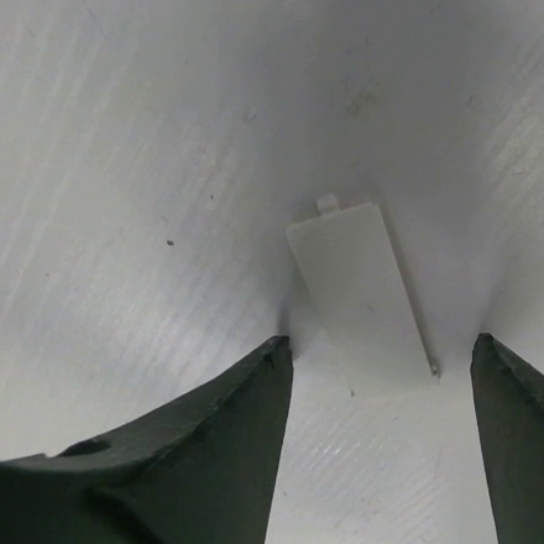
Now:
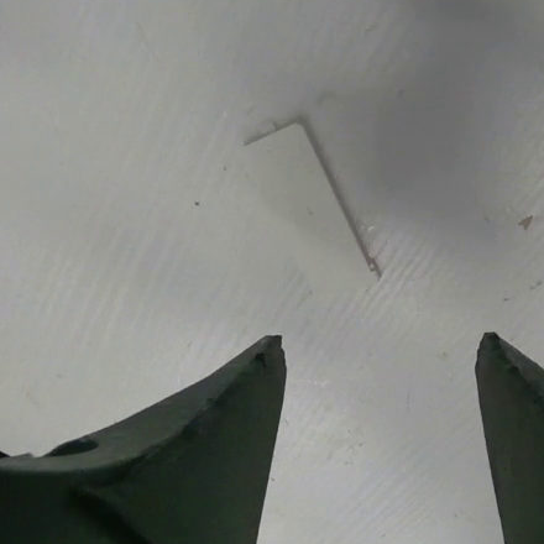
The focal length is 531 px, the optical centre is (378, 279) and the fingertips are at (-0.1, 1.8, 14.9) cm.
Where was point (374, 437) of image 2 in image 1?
[391, 504]
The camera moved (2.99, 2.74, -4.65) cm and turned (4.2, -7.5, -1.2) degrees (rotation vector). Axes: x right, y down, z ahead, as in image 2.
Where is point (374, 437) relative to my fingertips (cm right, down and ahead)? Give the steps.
Same point in image 1: (391, 504)
Lens distortion: small
Without the rotation = (391, 504) rotated by (-4.2, 7.5, 1.2) degrees = (458, 555)
Shift in y = 555 - 437 = 118 px
Pixels from centre = 555 - 279 = 276 px
Depth = (focal length * move down - pixels from centre * move ahead) / shift = (531 * 2.74 - 276 * (-4.65)) / 118 = (1454.94 - (-1283.4)) / 118 = 2738.34 / 118 = 23.2 cm
Right of the camera = (x - centre x) * depth / focal length = (374 - 378) * 23.2 / 531 = -0.2 cm
Down from the camera = (y - centre y) * depth / focal length = (437 - 279) * 23.2 / 531 = 6.9 cm
Offset = (right, down, depth) - fingertips = (-0.2, 6.9, 23.2) - (-0.1, 1.8, 14.9) = (-0.1, 5.1, 8.3) cm
Between the fingers? no
